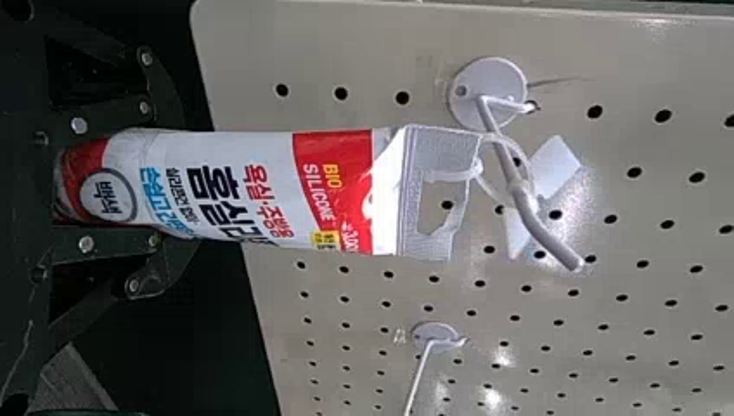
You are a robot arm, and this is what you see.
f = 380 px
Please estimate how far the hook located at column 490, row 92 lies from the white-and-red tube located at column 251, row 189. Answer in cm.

11.8cm.

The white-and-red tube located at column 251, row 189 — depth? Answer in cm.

9.6cm.

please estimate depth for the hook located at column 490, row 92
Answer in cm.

16.5cm.

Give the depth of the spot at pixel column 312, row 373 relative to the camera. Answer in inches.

12.7in.

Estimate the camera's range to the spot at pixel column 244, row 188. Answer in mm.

96mm.

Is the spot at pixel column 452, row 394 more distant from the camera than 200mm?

Yes.

